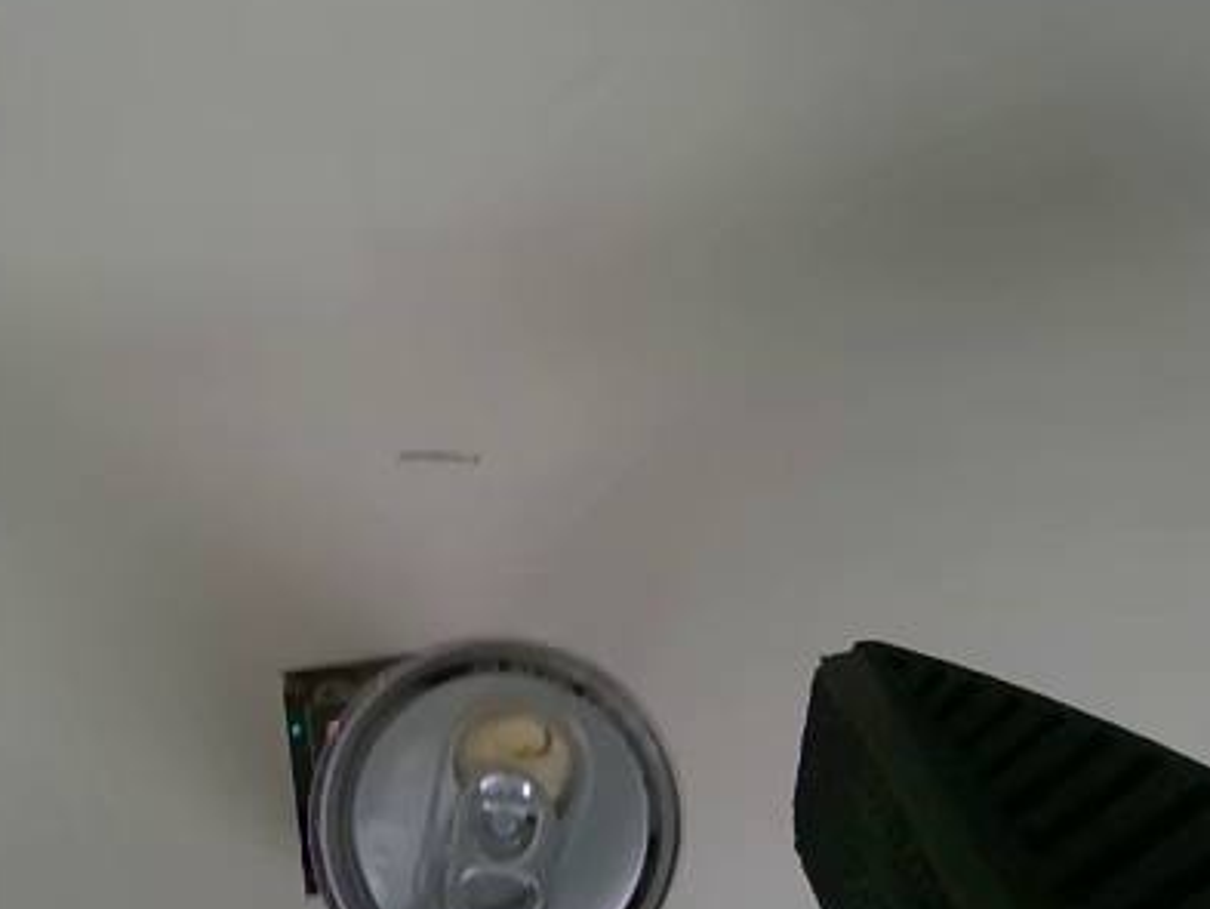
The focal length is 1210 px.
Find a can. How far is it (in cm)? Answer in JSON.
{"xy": [494, 815], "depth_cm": 18.0}
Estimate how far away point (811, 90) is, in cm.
38.5
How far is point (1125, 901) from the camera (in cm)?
8.0
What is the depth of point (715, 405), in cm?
35.9
